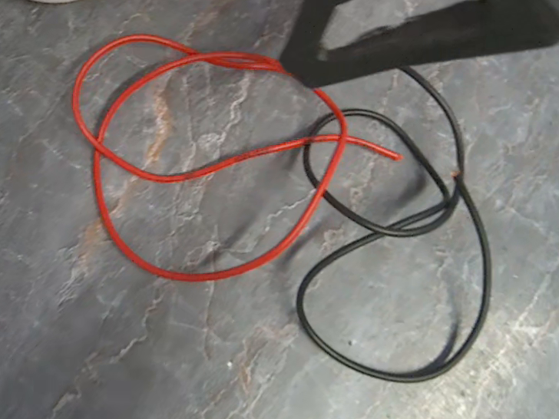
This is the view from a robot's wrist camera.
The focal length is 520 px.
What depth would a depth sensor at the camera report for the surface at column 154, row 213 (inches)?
9.2 inches.

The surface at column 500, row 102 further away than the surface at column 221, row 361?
Yep.

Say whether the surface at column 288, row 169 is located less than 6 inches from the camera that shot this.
Nope.

